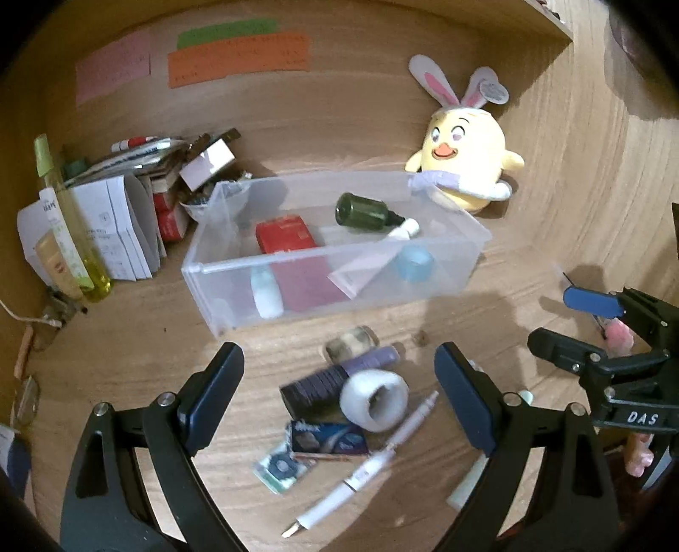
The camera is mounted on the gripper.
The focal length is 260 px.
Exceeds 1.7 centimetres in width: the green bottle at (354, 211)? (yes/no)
Yes.
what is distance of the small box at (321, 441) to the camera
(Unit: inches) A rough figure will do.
5
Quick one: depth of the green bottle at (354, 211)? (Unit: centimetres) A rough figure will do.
29
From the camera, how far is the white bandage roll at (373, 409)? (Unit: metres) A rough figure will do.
0.15
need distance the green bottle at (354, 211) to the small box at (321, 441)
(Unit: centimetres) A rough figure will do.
24
